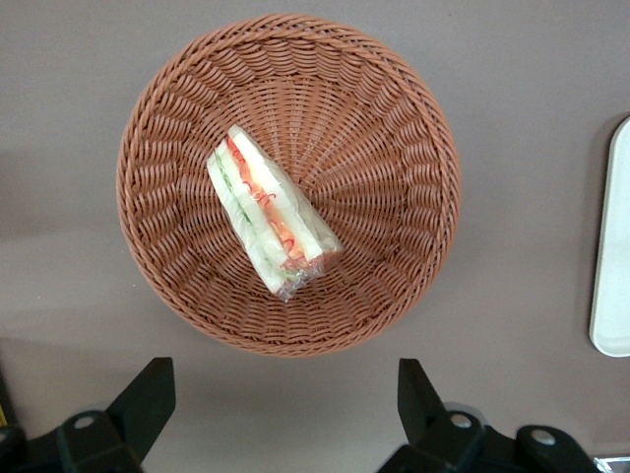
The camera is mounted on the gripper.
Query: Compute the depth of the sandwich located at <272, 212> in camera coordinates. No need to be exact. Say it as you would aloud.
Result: eleven inches
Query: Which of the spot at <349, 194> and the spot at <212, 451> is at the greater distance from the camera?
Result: the spot at <212, 451>
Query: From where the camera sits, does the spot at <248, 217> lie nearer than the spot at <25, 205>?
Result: yep
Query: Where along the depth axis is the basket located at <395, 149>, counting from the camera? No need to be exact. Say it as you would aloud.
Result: fourteen inches
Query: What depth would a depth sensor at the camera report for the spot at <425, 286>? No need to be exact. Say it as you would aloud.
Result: fourteen inches
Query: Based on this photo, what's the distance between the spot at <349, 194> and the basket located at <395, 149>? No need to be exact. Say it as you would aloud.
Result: two inches
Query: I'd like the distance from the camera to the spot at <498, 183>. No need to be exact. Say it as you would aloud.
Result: fifteen inches
